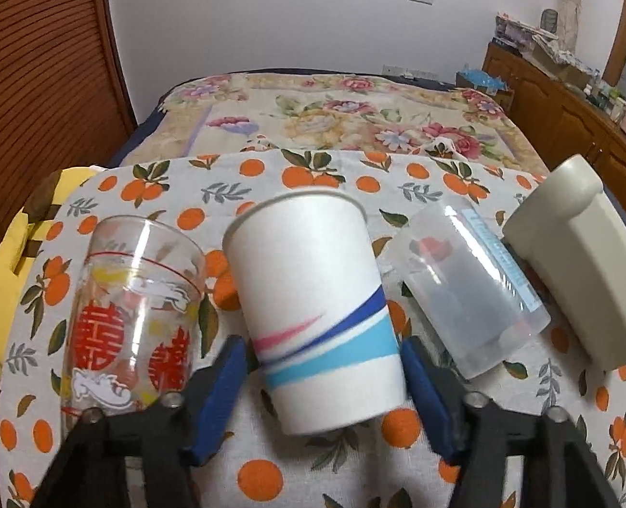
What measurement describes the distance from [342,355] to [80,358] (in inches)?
3.77

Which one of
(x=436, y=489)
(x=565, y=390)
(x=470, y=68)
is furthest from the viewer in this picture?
(x=470, y=68)

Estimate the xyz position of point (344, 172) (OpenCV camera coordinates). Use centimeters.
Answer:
(2.5, -6.6, 23.1)

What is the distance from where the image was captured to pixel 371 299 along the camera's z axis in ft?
0.335

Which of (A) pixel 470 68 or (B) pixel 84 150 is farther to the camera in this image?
(A) pixel 470 68

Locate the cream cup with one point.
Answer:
(587,262)

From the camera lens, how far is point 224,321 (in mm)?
152

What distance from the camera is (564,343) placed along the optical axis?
0.146 metres

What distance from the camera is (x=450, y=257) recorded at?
12.4 cm

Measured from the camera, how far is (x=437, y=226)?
13.1cm

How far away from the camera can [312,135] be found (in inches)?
29.98

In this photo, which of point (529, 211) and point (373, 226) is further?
point (373, 226)

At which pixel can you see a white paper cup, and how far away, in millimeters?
(318, 311), 96 millimeters

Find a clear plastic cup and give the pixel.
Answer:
(471,291)

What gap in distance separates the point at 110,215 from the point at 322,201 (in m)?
0.188

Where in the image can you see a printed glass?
(130, 315)

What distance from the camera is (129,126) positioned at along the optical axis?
88.5 cm

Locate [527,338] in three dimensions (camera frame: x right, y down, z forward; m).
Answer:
(0.092, 0.036, 0.100)

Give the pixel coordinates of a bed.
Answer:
[328,108]

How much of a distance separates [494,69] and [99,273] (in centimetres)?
236.1

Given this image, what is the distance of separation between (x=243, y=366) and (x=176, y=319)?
3.3cm

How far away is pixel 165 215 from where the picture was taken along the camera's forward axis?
0.644 feet

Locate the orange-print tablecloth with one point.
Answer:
(280,474)
